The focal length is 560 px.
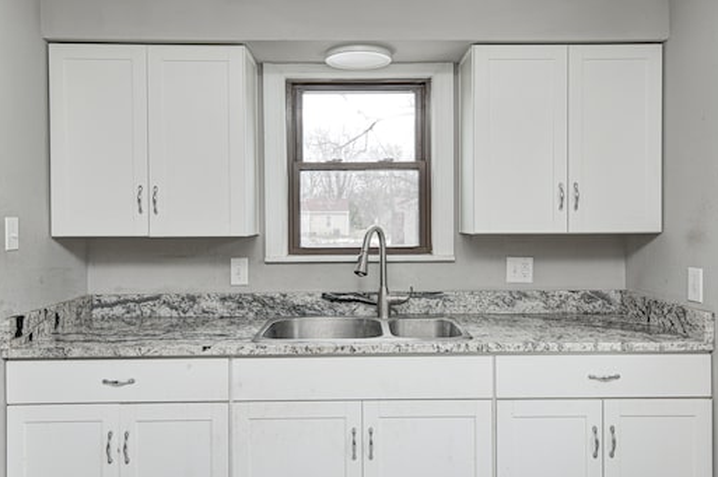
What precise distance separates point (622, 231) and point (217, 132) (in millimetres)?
1745

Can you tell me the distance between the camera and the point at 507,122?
2326mm

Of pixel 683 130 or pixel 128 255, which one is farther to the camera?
pixel 128 255

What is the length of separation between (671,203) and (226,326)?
193 cm

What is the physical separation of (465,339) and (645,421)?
2.34ft

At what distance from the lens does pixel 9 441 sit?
203 cm

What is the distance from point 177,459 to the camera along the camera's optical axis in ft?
6.69

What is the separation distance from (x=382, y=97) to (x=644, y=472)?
193cm

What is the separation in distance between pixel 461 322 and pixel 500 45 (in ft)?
3.90

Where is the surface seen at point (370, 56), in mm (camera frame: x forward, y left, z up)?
(2374, -48, 775)

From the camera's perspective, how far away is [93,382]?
2.03 metres

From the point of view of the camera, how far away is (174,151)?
7.61 feet

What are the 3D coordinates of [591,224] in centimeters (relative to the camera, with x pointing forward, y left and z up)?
(235, -98, 6)

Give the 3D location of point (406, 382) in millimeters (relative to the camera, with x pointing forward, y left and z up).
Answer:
(2048, -174, -523)

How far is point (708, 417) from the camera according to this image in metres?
2.04

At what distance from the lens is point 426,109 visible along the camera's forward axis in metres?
2.73

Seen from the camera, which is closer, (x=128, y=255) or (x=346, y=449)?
(x=346, y=449)

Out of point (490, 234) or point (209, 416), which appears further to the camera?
point (490, 234)

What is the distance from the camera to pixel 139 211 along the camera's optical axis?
2329 mm

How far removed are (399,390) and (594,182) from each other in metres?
1.18

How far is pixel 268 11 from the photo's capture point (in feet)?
7.47
